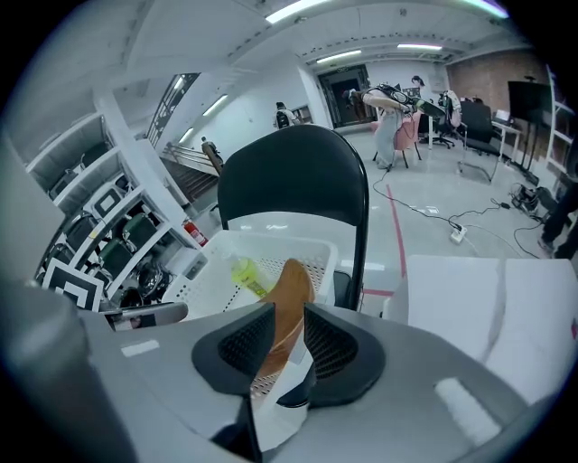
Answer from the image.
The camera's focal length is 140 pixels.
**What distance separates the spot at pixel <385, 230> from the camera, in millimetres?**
909mm

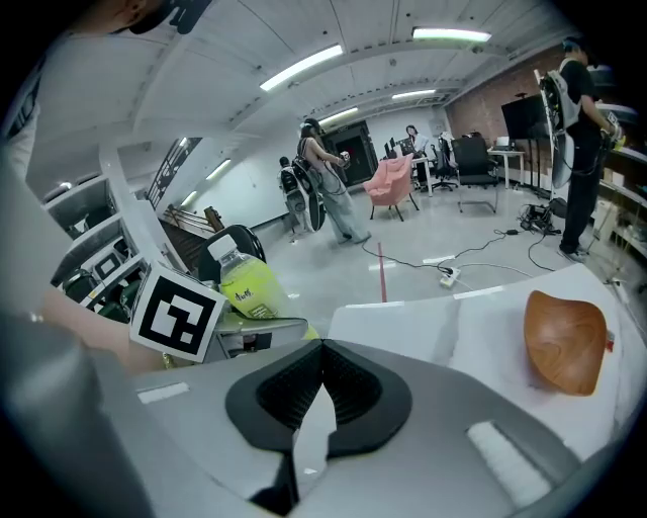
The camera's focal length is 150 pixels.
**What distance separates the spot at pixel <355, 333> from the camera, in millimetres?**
385mm

